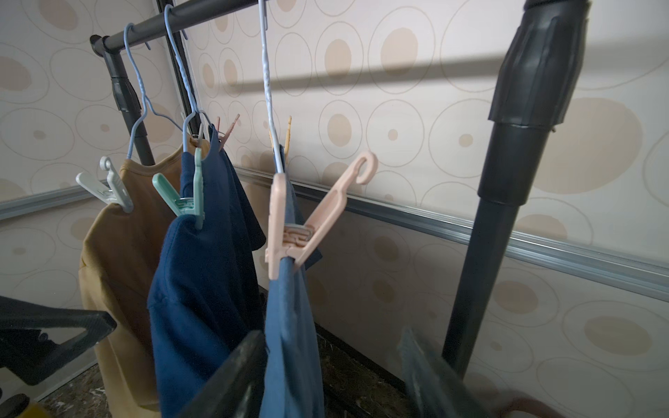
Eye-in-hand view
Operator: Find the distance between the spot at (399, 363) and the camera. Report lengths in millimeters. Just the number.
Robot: 588
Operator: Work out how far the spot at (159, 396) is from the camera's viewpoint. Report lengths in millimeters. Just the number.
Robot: 180
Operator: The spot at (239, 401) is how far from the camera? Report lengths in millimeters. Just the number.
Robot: 70
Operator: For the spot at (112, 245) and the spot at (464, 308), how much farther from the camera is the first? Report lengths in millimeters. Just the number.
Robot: 57
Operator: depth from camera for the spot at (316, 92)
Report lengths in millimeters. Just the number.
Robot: 457
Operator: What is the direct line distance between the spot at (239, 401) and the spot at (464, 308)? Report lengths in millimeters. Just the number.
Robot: 169
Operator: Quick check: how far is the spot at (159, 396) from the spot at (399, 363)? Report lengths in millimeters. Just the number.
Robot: 557
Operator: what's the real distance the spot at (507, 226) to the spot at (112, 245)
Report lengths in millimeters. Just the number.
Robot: 343
